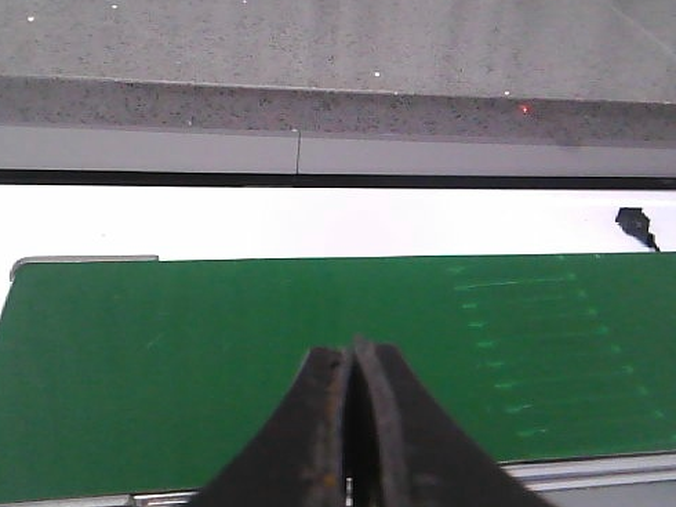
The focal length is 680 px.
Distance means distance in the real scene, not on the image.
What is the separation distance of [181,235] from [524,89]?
12.46 inches

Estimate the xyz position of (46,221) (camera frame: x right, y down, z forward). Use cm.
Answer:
(-22.6, -2.5, 53.4)

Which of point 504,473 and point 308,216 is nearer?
point 504,473

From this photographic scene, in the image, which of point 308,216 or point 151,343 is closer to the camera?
point 151,343

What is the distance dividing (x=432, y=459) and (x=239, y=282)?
328 mm

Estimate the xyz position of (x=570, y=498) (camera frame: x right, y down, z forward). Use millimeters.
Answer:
(125, 131, 369)

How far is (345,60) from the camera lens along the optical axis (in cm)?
59.8

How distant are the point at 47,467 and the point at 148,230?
27.0 cm

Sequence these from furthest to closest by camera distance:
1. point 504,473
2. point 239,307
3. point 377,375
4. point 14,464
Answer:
point 239,307 > point 14,464 > point 377,375 > point 504,473

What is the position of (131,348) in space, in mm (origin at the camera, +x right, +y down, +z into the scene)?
(-105, 48, 349)

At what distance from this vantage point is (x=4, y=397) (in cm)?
32.0

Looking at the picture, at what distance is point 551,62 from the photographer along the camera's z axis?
640 mm

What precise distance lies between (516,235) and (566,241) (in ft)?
0.14

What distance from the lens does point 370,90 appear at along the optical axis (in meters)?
0.55

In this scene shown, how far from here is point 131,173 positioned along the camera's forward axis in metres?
0.59

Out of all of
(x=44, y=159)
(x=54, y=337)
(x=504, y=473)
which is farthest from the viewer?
(x=44, y=159)

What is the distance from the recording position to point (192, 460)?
302 mm

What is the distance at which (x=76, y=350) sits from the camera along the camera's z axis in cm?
34.6

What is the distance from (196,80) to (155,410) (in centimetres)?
30.0

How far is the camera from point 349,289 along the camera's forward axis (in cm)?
40.1

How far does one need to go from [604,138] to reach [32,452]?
1.696 feet

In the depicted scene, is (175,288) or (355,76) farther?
(355,76)

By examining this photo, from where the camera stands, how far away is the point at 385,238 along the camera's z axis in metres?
0.56
